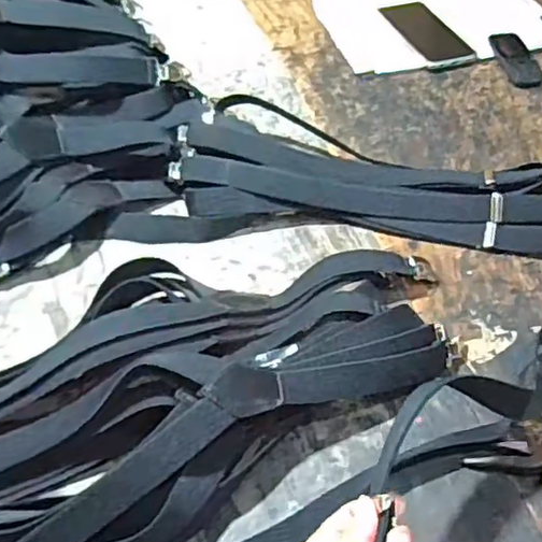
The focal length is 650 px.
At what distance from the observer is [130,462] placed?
1.413 feet

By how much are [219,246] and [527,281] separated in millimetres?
294

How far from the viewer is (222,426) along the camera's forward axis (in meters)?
0.442

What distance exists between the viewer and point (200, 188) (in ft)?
2.083

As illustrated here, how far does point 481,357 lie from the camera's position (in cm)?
52.6

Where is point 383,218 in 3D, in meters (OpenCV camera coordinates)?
(0.114, -0.052, 0.645)

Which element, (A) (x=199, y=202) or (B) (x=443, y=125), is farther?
(B) (x=443, y=125)

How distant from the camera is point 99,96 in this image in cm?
69.6

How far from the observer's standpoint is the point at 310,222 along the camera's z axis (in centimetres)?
65.2

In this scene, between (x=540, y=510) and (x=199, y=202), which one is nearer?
(x=540, y=510)

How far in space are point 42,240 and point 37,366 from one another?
149mm

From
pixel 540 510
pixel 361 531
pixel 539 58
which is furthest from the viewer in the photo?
pixel 539 58

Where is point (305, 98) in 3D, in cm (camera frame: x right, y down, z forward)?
(4.7, -20.9, 81.1)

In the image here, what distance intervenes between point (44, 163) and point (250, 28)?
42.0 cm

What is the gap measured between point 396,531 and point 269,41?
73.4 centimetres

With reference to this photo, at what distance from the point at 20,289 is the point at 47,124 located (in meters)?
0.153

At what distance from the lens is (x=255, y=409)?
45.2 cm

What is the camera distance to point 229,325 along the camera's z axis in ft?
1.805

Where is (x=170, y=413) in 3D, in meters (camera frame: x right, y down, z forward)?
(-0.064, 0.096, 0.450)

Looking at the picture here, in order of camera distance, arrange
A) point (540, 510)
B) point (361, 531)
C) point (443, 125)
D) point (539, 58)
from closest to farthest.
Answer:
point (361, 531), point (540, 510), point (443, 125), point (539, 58)

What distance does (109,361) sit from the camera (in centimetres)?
52.5

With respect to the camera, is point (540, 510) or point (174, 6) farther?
point (174, 6)

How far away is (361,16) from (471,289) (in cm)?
50.4
